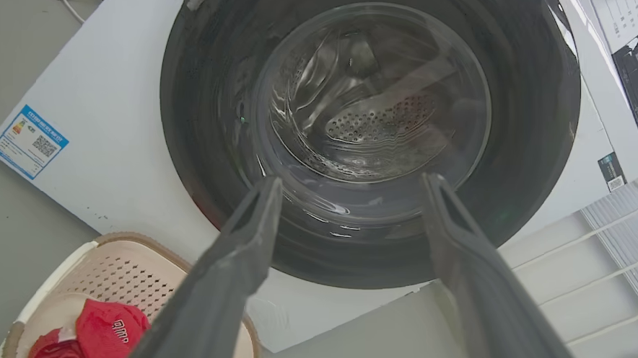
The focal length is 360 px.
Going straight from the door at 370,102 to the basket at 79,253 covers 0.396 meters.
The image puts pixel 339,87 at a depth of 0.483 meters.
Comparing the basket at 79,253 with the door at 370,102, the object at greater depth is the door.
